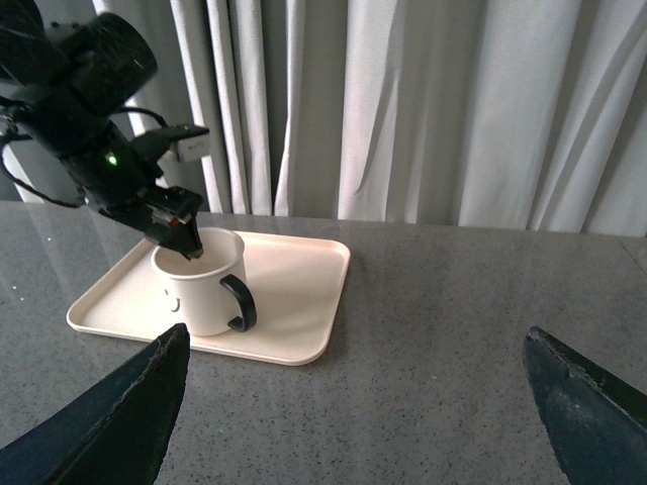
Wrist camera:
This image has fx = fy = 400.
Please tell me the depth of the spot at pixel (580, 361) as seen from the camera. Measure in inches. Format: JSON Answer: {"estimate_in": 3.3}
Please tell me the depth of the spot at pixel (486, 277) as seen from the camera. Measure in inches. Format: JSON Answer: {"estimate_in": 20.3}
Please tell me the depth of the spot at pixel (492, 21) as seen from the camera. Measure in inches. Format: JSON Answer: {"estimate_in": 18.4}
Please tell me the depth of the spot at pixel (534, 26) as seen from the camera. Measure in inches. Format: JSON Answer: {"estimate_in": 17.4}
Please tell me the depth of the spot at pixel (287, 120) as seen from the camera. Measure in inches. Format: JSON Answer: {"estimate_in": 22.5}
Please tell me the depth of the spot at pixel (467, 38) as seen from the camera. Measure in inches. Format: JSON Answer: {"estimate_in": 19.5}
